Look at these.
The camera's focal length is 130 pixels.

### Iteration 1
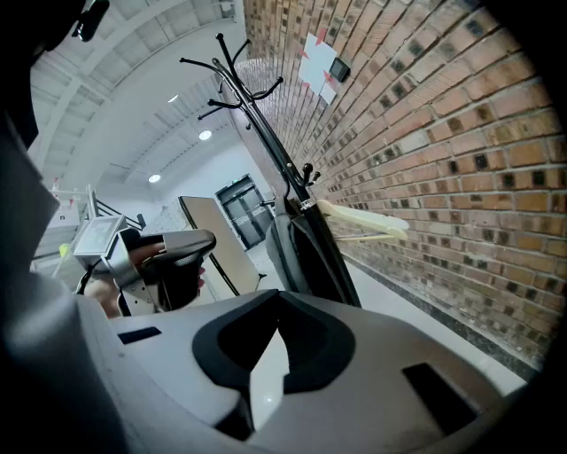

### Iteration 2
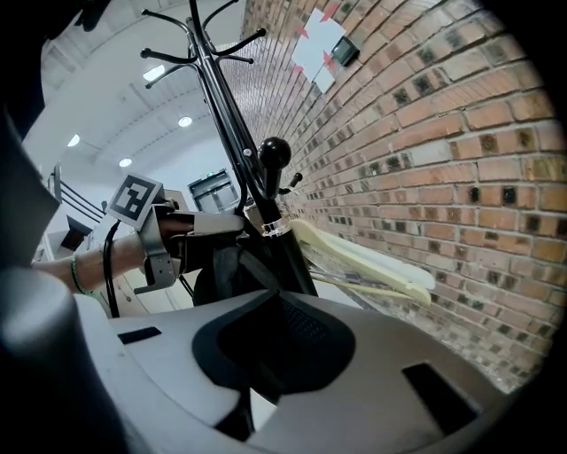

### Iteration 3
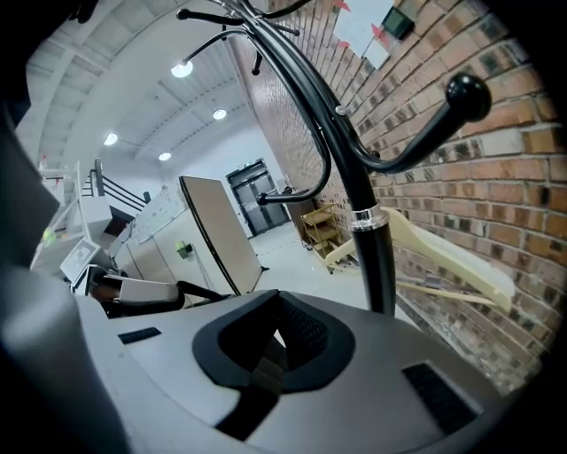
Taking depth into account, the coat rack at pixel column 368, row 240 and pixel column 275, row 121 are 269 cm apart.
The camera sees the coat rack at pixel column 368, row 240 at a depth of 14 cm.
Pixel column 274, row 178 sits 487 cm from the camera.
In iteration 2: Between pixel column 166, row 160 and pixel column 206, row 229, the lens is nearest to pixel column 206, row 229.
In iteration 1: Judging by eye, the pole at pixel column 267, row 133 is 33 cm from the camera.
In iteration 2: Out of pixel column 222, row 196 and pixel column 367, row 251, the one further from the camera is pixel column 222, row 196.
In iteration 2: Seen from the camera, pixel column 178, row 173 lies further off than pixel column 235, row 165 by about 394 cm.
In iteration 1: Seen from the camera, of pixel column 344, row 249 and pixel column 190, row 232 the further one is pixel column 344, row 249.
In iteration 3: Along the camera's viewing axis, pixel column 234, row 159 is 473 cm out.
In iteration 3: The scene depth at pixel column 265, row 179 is 499 cm.
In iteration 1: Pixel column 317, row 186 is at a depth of 130 cm.
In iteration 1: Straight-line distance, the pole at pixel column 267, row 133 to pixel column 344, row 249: 149 cm.
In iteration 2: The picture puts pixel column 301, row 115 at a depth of 61 cm.
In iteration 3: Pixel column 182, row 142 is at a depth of 457 cm.
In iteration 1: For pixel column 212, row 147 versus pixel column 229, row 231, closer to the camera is pixel column 229, row 231.
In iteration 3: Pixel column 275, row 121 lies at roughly 204 cm from the camera.
